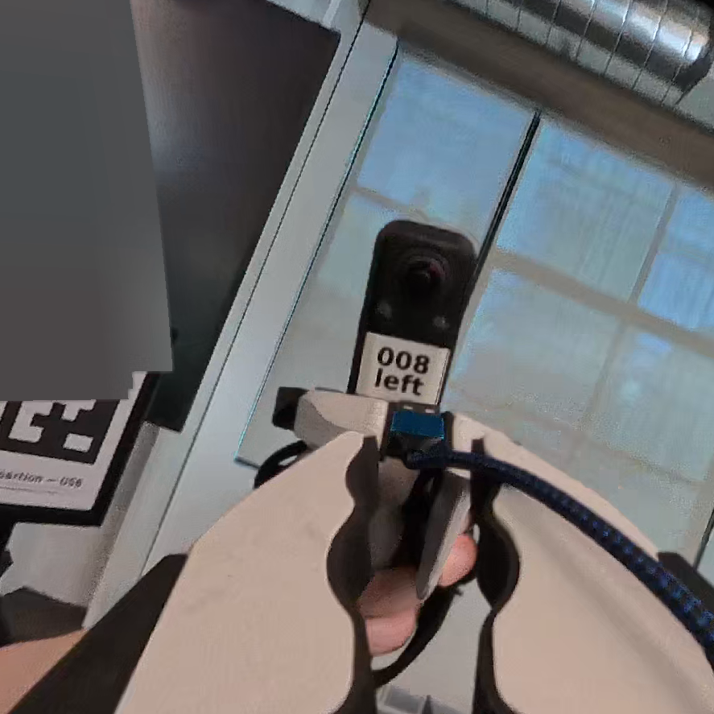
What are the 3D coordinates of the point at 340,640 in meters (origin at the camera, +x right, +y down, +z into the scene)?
(-0.002, 0.036, 0.076)

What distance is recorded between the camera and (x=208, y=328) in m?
1.502

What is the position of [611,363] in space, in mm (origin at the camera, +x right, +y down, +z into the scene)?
(1250, 59, 3058)

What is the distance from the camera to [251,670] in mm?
73

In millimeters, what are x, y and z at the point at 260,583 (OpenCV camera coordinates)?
(-13, 32, 87)

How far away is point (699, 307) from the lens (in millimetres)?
3093

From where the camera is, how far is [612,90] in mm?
3128

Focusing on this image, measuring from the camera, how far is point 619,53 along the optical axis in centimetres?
249.5

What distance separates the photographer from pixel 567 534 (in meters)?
0.092

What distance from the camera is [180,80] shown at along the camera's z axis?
5.226 ft

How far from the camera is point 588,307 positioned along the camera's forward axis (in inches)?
122.21

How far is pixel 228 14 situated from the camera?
5.309 feet
